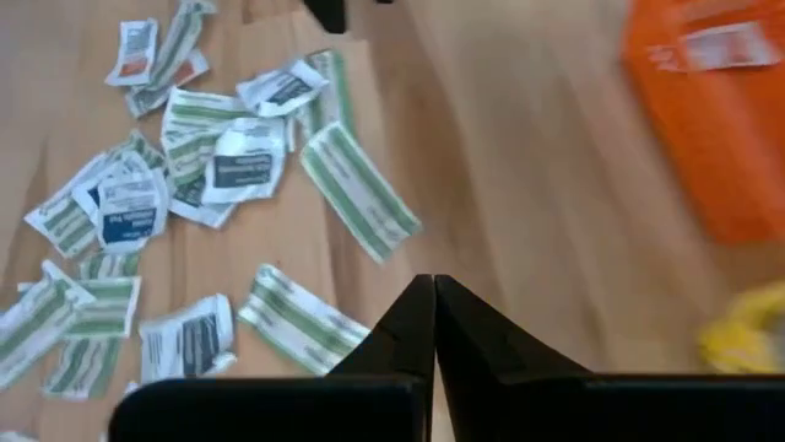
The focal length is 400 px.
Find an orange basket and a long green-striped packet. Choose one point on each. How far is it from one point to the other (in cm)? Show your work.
Orange basket: pixel (715, 109), depth ≈ 21.7 cm
Long green-striped packet: pixel (307, 329), depth ≈ 21.2 cm
Offset in the image plane ≈ 25.3 cm
Depth offset = 21.7 − 21.2 = 0.5 cm
Straight-line distance = √(offset in the image plane² + depth offset²) = √(25.3² + 0.5²) = 25.3 cm
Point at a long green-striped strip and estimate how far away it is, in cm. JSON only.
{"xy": [361, 228], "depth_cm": 22.7}
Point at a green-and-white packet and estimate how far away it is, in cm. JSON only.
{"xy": [77, 382], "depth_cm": 21.9}
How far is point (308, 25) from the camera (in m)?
0.277
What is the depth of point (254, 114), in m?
0.252
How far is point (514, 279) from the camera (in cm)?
20.7
